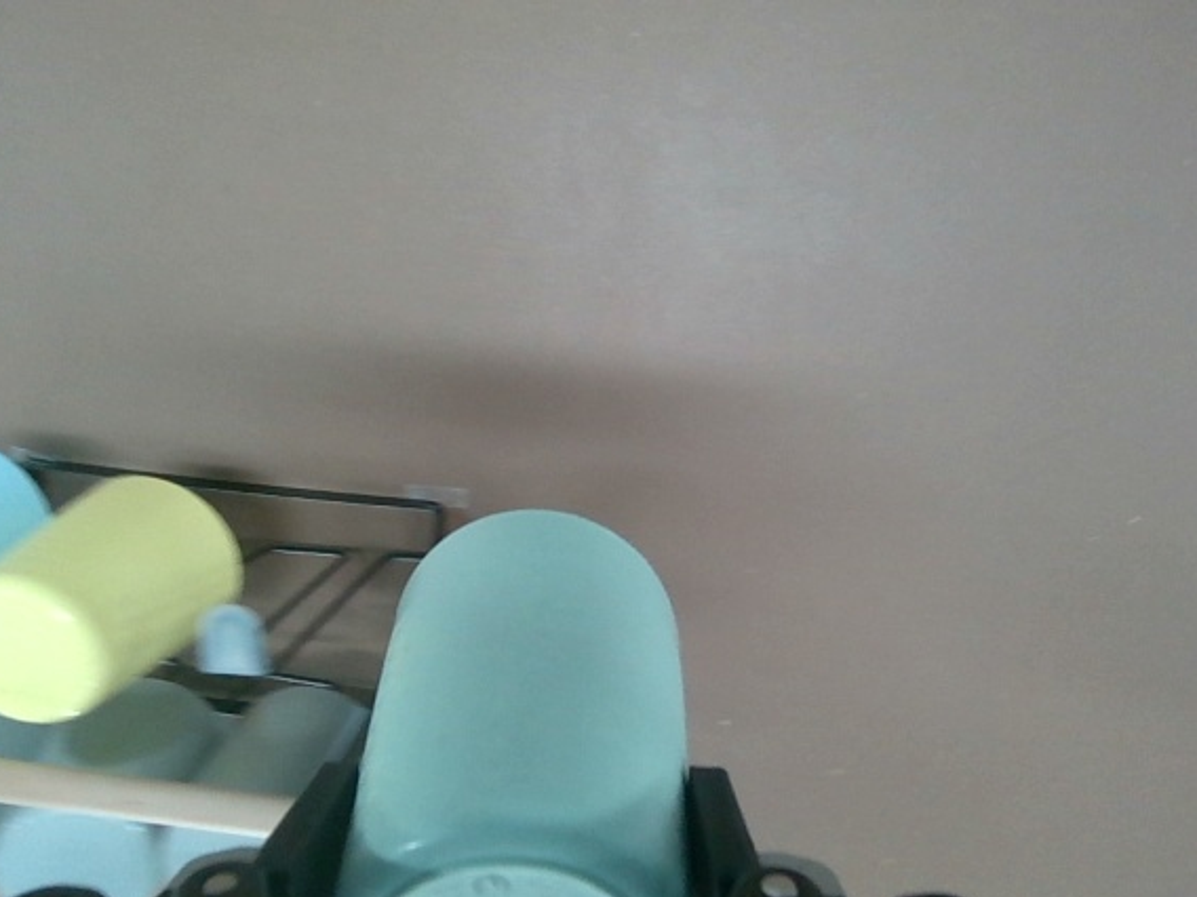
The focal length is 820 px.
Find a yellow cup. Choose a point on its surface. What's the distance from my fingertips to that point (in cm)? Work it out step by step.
Where the fingertips would meet: pixel (529, 805), depth ≈ 16.4 cm
Yellow cup: pixel (106, 590), depth ≈ 28.1 cm
Forward = object depth - fingertip depth = 28.1 - 16.4 = 11.7 cm
Right of the fingertips ≈ -15.5 cm
Down from the fingertips ≈ -3.1 cm
Total distance = sqrt(forward^2 + right^2 + down^2) = sqrt(11.7^2 + (-15.5)^2 + (-3.1)^2) = 19.7 cm
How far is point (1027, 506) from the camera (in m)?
0.404
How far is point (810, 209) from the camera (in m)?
0.372
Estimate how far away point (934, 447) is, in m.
0.398
